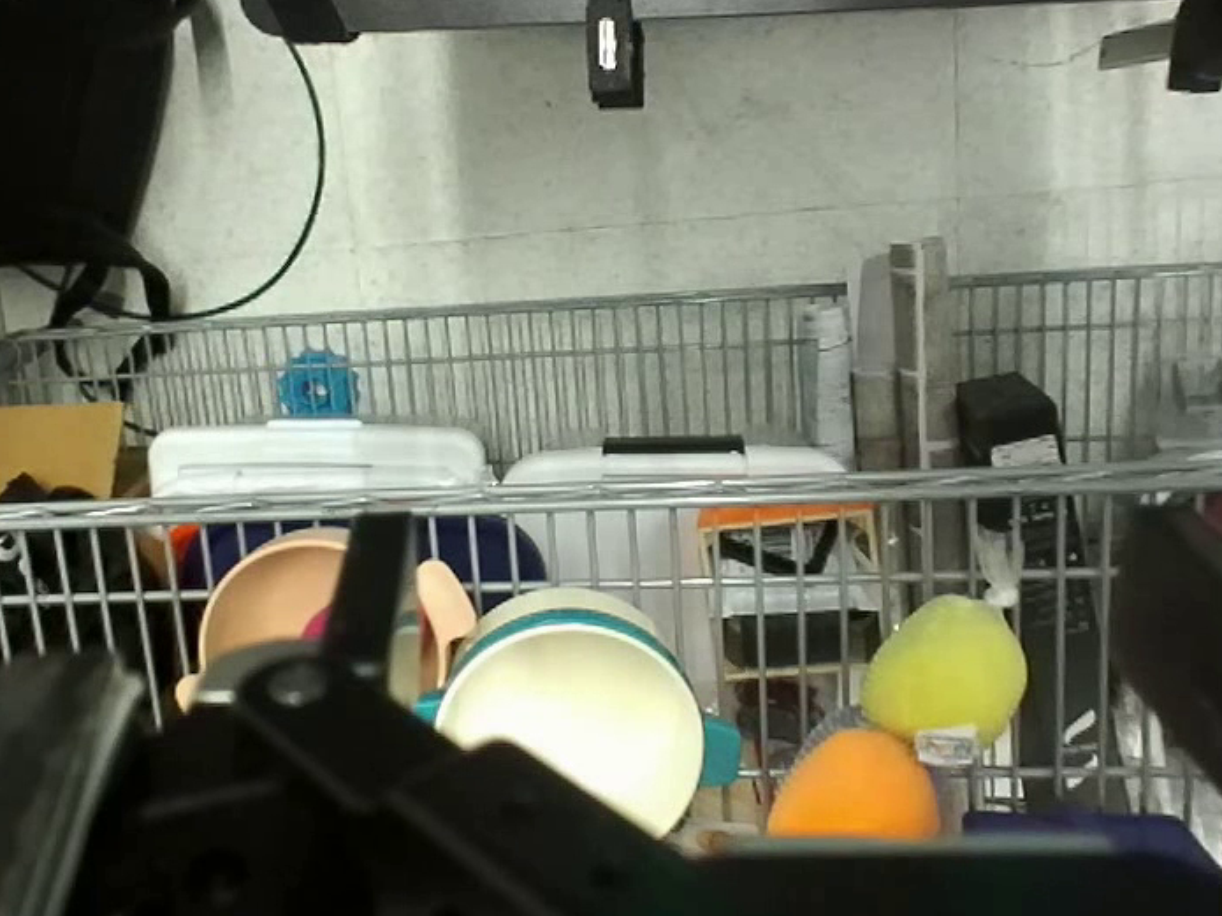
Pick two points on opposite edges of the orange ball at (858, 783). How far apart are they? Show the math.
Physical size ≈ 6.1 cm
Opposite edges: (785, 780), (932, 786)
Size in the image = √((932 − 785)² + (786 − 780)²) = 147 px
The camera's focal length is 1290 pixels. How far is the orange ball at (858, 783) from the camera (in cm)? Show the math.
Depth = focal length × physical size ÷ size in the image = 1290 × 6.1 ÷ 147 = 53.5 cm
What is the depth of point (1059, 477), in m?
0.604
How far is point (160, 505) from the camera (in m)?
0.682
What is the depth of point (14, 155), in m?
1.083
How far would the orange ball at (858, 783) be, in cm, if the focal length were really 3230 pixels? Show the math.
Depth = focal length × physical size ÷ size in the image = 3230 × 6.1 ÷ 147 = 134.0 cm
